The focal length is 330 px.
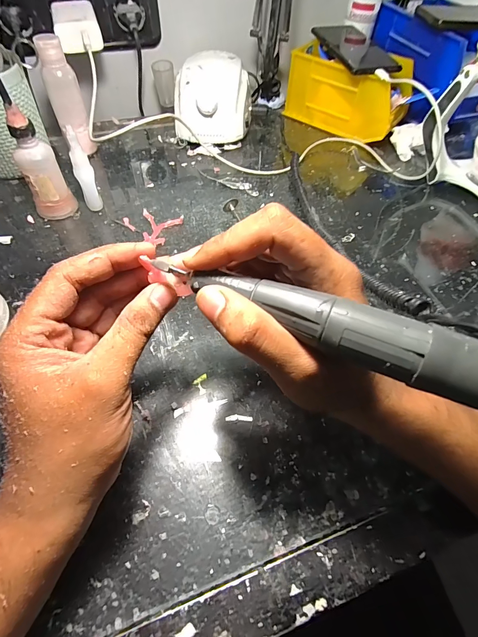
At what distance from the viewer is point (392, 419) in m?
0.19

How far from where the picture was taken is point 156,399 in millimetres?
263

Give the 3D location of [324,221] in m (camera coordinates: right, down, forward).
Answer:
(0.103, -0.117, 0.402)

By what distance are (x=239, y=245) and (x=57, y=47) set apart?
39.0 cm

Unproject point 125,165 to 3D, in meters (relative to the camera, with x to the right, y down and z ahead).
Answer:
(-0.152, -0.206, 0.446)

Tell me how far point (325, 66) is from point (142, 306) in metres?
0.48

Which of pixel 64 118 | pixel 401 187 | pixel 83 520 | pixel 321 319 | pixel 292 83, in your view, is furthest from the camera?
pixel 292 83

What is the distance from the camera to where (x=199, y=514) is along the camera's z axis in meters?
0.22

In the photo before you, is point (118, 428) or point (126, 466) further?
point (126, 466)

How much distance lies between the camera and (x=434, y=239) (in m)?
0.49

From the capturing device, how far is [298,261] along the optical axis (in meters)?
0.15

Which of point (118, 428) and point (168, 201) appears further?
point (168, 201)

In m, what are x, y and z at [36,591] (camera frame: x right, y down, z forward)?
(-0.093, 0.126, 0.153)

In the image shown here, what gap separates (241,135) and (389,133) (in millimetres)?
224

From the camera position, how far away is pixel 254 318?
5.66 inches

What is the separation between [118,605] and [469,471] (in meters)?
0.22

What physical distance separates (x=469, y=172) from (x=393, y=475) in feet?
1.29

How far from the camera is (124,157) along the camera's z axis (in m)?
0.46

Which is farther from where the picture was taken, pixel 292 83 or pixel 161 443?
pixel 292 83

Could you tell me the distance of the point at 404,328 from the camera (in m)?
0.14

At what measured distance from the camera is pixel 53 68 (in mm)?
373

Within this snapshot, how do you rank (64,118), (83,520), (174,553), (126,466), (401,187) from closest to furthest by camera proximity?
1. (83,520)
2. (174,553)
3. (126,466)
4. (64,118)
5. (401,187)

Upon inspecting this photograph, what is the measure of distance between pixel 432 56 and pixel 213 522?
2.143 feet
